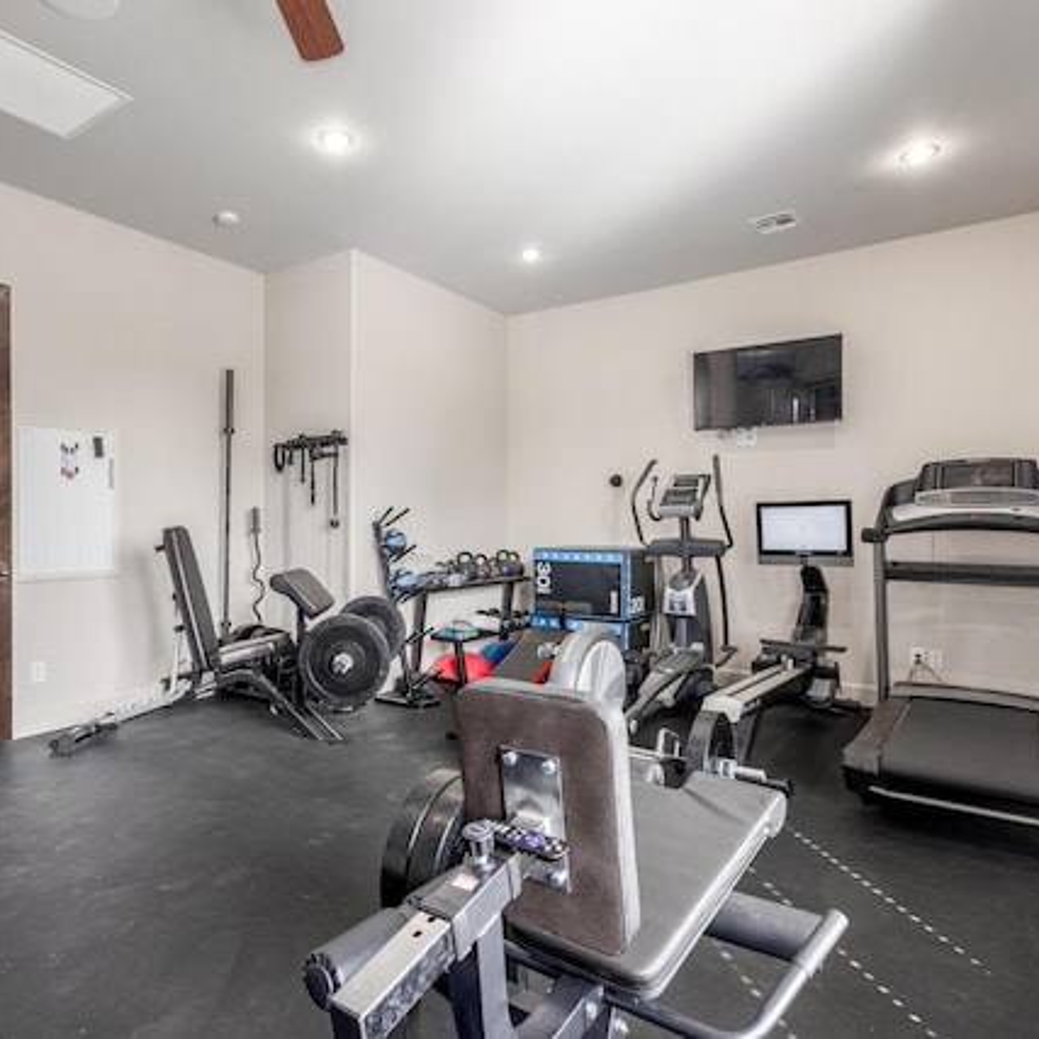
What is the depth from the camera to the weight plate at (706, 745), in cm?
270.1
